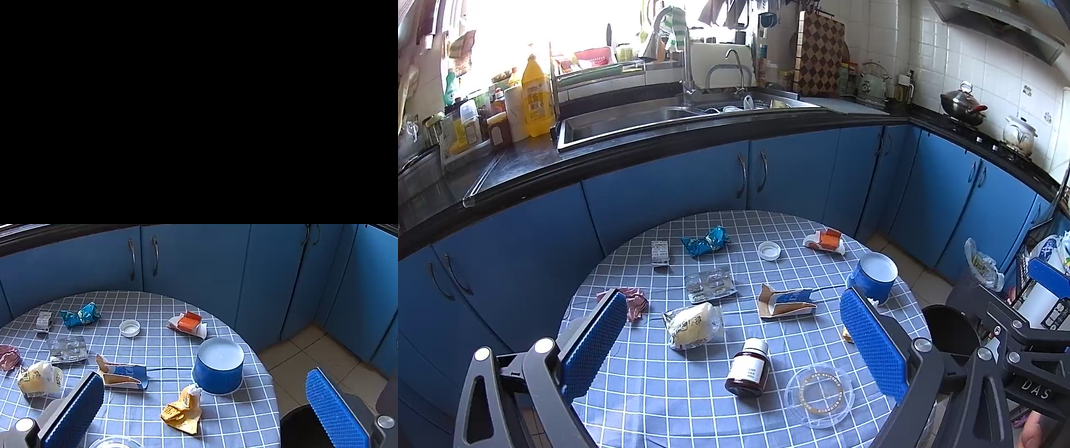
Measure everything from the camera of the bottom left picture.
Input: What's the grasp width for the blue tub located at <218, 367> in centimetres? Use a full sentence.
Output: The real-world width of the blue tub located at <218, 367> is close to 7.1 cm.
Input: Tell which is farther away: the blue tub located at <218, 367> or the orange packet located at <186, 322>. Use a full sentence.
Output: Comparing the orange packet located at <186, 322> and the blue tub located at <218, 367>, the more distant object is the orange packet.
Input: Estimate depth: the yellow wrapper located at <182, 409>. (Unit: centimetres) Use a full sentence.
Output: The z-distance from the camera to the yellow wrapper located at <182, 409> is 31.7 cm.
